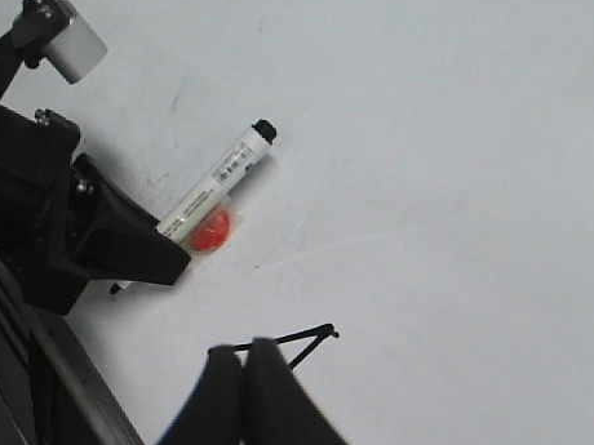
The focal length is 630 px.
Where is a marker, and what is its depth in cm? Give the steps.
Pixel: (217, 186)
Endpoints: (167, 236), (271, 125)
Size in pixels = √((271 − 167)² + (236 − 125)²) = 152 px
Actual size ≈ 8.1 cm
Depth = focal length × actual size / size in pixels = 630 × 8.1 / 152 = 33.6 cm
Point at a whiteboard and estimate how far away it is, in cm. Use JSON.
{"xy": [448, 115], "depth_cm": 30.5}
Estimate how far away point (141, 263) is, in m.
0.316
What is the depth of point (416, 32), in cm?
32.9
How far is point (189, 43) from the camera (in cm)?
39.9
